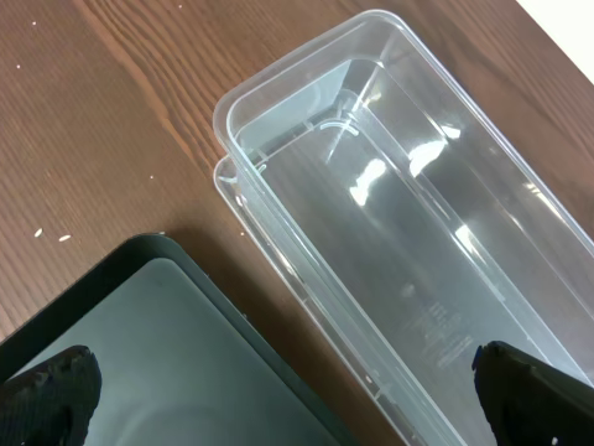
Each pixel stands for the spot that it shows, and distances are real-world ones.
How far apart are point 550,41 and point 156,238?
412 millimetres

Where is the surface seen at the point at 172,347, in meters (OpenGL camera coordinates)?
(-0.085, -0.085, -0.272)

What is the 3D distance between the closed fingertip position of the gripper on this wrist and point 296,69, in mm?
183

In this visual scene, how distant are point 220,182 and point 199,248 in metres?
0.053

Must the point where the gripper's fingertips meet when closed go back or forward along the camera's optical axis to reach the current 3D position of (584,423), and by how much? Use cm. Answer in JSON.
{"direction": "back", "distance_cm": 3.1}

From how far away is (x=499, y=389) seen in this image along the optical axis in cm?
8.8

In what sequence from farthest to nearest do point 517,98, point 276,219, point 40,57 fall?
point 517,98 → point 40,57 → point 276,219

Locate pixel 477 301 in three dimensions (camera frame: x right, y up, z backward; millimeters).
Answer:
(140, -61, -316)

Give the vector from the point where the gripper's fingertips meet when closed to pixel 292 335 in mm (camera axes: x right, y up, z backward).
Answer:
(1, -46, -191)

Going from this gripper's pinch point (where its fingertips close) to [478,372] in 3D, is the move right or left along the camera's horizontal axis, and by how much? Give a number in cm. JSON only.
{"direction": "right", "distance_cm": 4.8}

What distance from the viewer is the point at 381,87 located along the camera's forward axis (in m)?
0.345

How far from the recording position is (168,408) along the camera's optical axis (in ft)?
0.862

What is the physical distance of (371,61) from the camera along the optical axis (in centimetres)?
33.7

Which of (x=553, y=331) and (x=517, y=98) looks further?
(x=517, y=98)

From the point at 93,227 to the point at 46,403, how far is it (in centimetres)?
23.4

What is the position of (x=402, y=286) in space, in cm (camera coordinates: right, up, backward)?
(8.0, -4.9, -30.9)

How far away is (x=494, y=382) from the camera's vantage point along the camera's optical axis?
9.0 centimetres

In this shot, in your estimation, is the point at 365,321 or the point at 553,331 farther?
the point at 553,331

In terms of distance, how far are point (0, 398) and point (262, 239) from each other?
237 millimetres

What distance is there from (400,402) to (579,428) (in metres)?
0.231

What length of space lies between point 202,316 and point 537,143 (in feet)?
1.073

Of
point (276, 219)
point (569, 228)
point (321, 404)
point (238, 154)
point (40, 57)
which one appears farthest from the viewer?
point (569, 228)

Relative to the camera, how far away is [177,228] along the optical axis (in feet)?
0.962

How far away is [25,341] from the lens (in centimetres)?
24.7

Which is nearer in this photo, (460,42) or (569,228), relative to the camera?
(569,228)

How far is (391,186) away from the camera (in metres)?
0.329

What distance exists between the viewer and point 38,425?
73 millimetres
